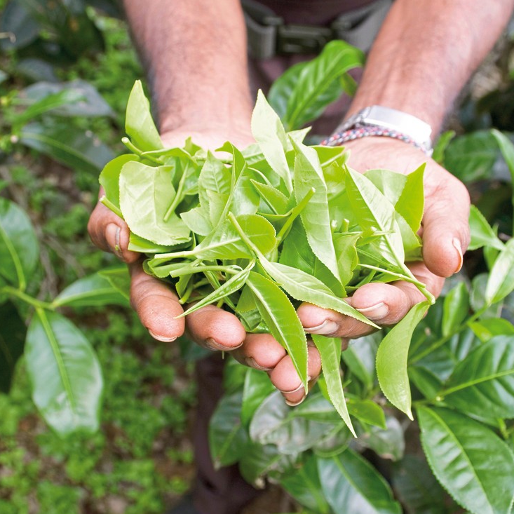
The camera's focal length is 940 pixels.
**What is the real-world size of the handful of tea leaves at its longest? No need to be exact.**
My estimate is 16 cm.

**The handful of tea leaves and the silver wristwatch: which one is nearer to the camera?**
Pretty sure it's the handful of tea leaves.

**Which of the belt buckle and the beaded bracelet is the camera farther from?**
The belt buckle, it's more distant.

